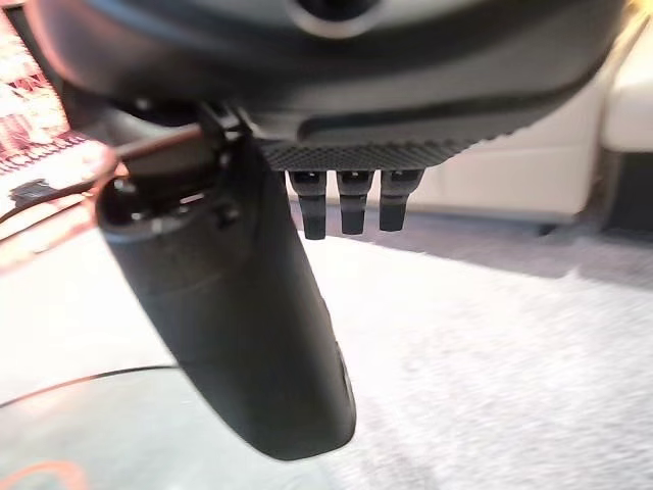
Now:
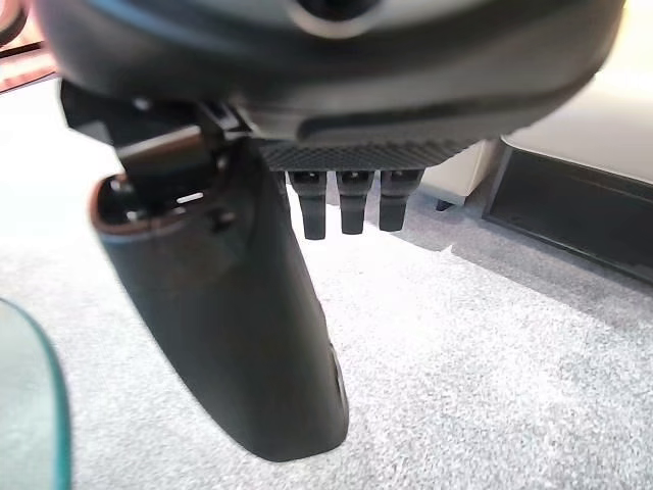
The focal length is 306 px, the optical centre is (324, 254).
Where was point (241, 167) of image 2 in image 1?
on the gripper
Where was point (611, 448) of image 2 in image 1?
out of view
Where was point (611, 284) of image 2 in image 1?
out of view
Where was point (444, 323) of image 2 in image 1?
[603, 359]
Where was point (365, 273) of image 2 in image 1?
[481, 313]
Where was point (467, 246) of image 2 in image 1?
[595, 267]
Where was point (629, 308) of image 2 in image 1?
out of view
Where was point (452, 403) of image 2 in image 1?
out of view
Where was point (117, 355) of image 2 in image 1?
hidden
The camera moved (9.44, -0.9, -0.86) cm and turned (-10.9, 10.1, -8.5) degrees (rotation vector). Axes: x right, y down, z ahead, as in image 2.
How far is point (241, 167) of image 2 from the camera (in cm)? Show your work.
In image 1: it moves with the camera, so can't triangulate
Estimated depth ≈ 6.4 cm
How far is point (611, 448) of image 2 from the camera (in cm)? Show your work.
In image 1: out of view, so can't triangulate
Estimated depth ≈ 40.7 cm
